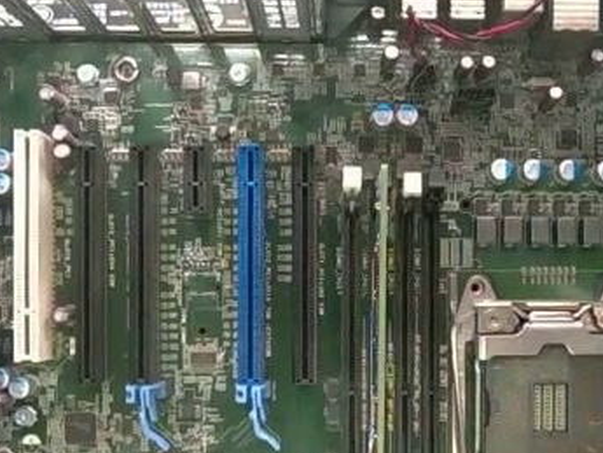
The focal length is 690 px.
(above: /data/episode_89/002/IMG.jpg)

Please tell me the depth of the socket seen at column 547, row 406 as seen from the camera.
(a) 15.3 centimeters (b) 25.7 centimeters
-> b
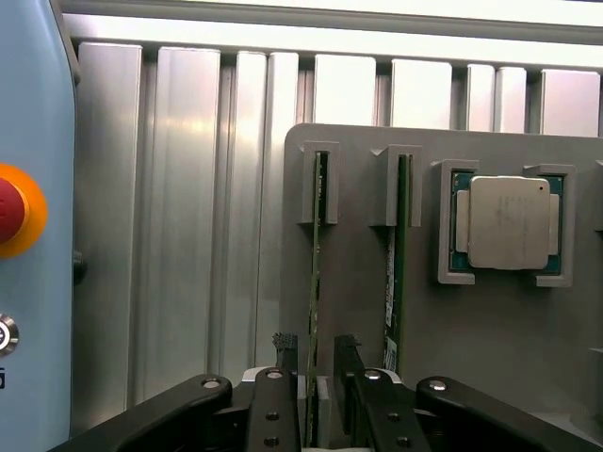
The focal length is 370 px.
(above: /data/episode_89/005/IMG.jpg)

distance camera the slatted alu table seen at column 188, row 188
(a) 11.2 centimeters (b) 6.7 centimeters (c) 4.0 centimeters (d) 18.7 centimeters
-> d
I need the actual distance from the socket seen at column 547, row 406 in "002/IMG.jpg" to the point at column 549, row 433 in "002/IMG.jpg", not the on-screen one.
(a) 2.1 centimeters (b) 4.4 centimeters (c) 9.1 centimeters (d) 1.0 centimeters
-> d
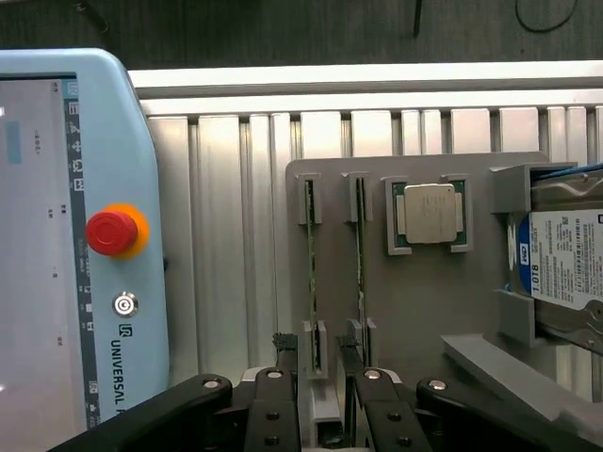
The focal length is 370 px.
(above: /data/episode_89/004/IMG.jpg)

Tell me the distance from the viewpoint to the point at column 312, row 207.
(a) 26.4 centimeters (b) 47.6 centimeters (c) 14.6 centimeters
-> a
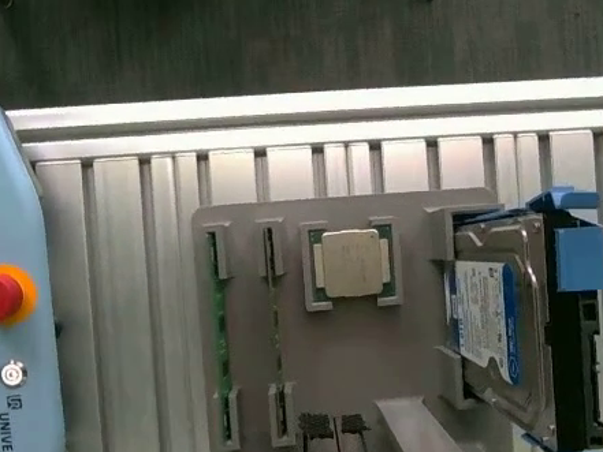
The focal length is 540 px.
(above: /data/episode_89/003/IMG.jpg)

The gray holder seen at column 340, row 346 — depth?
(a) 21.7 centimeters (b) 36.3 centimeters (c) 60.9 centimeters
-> b
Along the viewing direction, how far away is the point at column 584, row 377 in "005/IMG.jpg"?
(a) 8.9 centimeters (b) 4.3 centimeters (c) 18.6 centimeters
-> c
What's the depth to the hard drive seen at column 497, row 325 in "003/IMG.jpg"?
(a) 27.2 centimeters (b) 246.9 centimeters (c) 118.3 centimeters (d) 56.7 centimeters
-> a
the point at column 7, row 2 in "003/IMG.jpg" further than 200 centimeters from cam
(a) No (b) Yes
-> a
